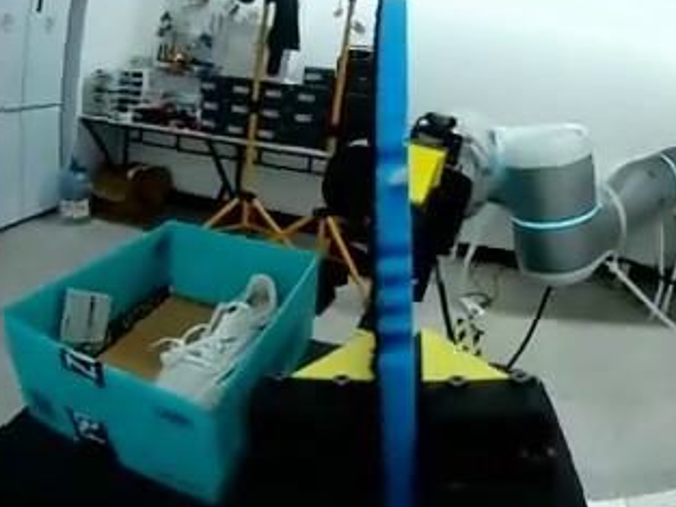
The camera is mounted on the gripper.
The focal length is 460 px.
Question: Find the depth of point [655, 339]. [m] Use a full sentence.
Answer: The z-distance from the camera to point [655, 339] is 2.26 m.

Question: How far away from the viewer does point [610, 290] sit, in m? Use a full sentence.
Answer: Seen from the camera, point [610, 290] lies at a depth of 2.93 m.

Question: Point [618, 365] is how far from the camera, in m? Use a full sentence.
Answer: In camera coordinates, point [618, 365] has a depth of 2.04 m.

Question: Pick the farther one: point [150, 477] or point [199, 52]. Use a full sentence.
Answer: Depth comparison of point [150, 477] and point [199, 52]: the farther is point [199, 52].

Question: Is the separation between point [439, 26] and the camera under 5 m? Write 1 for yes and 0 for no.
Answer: 1

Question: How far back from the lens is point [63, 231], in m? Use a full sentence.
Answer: The distance from the camera to point [63, 231] comes out to 2.74 m.

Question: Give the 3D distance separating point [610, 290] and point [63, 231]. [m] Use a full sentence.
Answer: The Euclidean distance from point [610, 290] to point [63, 231] measures 3.90 m.

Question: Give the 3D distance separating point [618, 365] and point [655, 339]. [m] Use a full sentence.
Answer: The distance separating point [618, 365] and point [655, 339] is roughly 0.50 m.

